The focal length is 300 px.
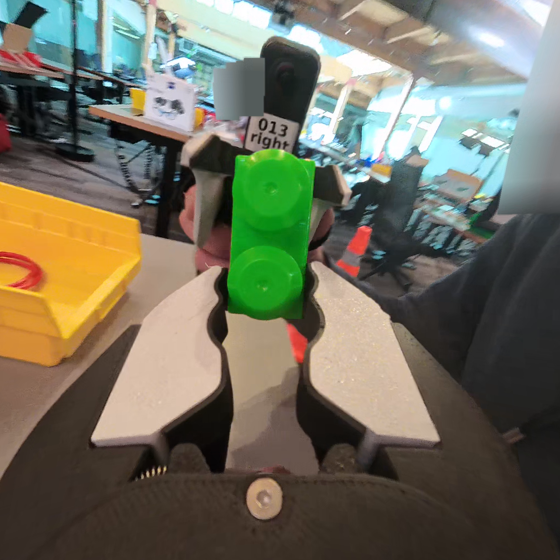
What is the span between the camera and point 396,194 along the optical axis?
8.412 feet

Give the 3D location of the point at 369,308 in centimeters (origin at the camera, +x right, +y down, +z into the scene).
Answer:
(2.9, 1.0, 10.0)

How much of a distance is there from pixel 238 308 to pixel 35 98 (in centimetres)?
450.4

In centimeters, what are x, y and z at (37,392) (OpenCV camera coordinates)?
(-23.5, 10.9, 27.3)

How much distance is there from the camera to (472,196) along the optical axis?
9.851ft

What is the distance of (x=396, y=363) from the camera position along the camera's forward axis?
79 millimetres

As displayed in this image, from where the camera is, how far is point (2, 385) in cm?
26.8

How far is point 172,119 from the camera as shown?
1.629 m

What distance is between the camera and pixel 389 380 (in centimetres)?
7.4

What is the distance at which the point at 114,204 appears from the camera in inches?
95.60

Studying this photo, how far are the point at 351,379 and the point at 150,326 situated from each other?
60 millimetres

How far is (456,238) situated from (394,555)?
4.409 m

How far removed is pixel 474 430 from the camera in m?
0.064

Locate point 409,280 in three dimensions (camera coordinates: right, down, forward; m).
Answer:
(1.228, 0.015, 2.910)

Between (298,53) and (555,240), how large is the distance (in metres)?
0.284

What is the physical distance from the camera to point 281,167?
10.1cm

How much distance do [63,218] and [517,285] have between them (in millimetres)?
573

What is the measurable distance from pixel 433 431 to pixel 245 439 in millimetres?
285
